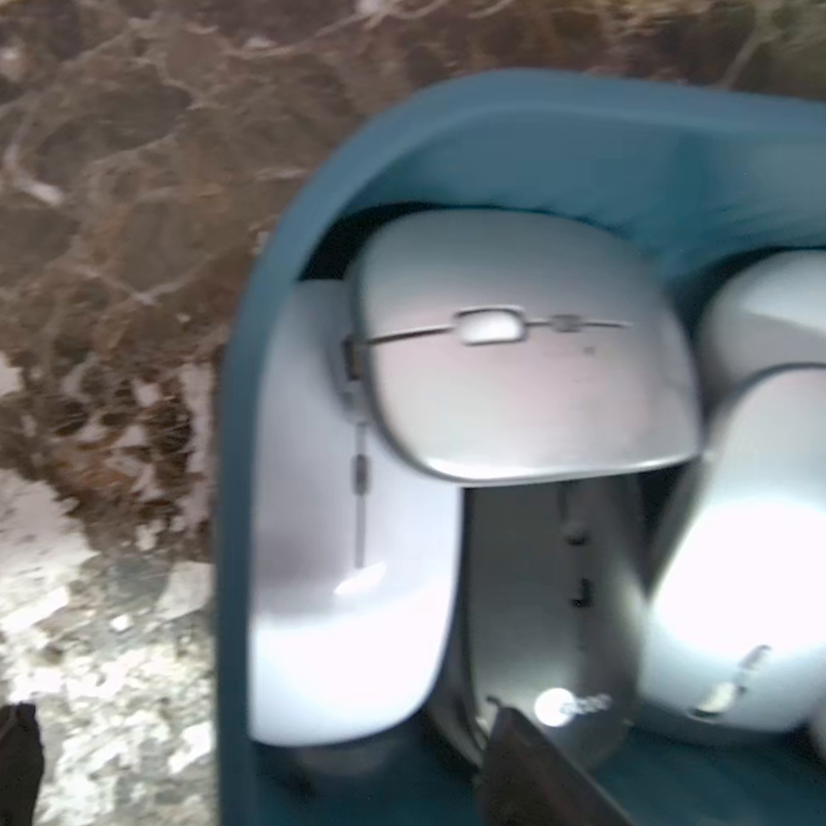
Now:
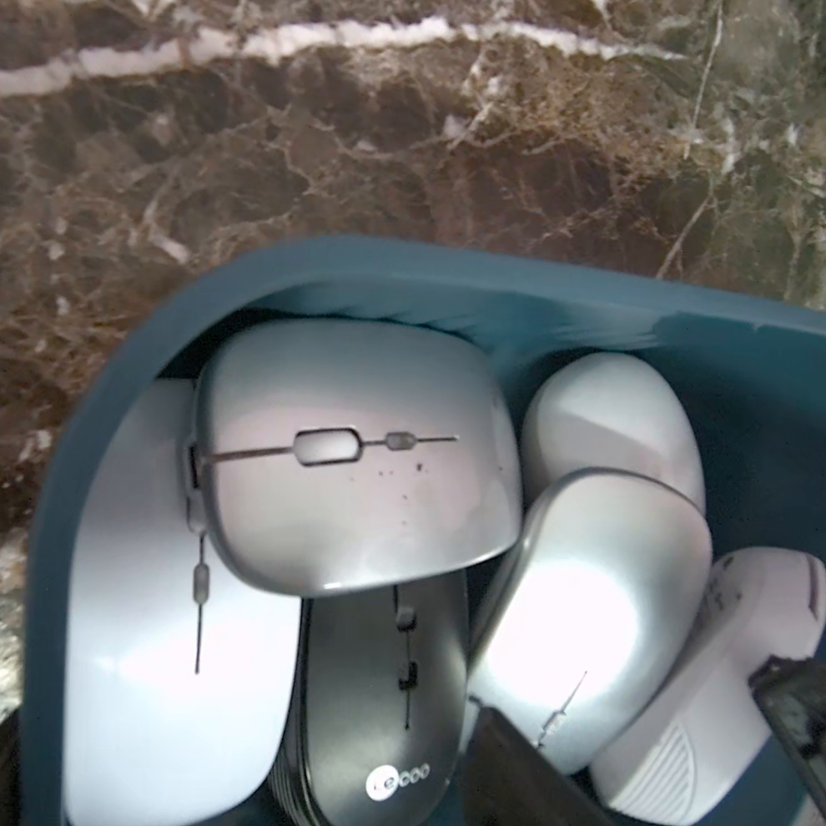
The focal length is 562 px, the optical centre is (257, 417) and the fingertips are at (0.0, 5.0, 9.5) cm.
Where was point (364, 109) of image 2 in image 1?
[250, 1]
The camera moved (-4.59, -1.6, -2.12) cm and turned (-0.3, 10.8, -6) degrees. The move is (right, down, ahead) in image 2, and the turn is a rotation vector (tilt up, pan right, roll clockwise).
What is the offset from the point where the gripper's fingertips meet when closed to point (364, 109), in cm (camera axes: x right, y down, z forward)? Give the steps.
Same point in image 1: (250, 1)
Lens distortion: small
Without the rotation = (250, 1) rotated by (0.3, -10.8, 6) degrees = (187, -13)
Parallax in x = 187 - 364 = -177 px
Pixels from centre = 187 - 257 = -70 px
Depth = (focal length × move right - pixels from centre × move ahead) / parallax = (562 × (-4.59) - (-70) × (-2.12)) / (-177) = (-2579.58 - 148.4) / (-177) = -2727.98 / (-177) = 15.4 cm
Right of the camera ≈ 2.9 cm
Down from the camera ≈ -7.9 cm
From the fingertips = (right, down, depth) - fingertips = (2.9, -7.9, 15.4) - (0.0, 5.0, 9.5) = (2.9, -12.9, 5.9) cm
Between the fingers? no
